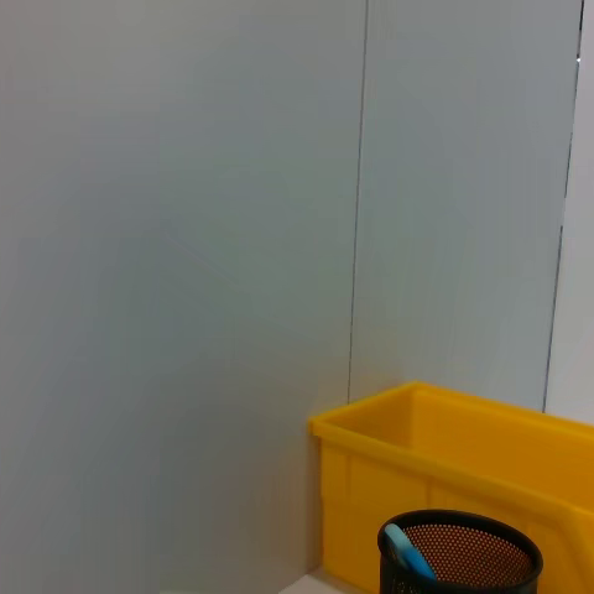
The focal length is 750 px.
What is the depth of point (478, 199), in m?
0.682
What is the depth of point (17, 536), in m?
0.371
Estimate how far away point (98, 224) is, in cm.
37.8
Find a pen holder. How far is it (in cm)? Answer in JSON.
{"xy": [477, 556], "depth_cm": 42.7}
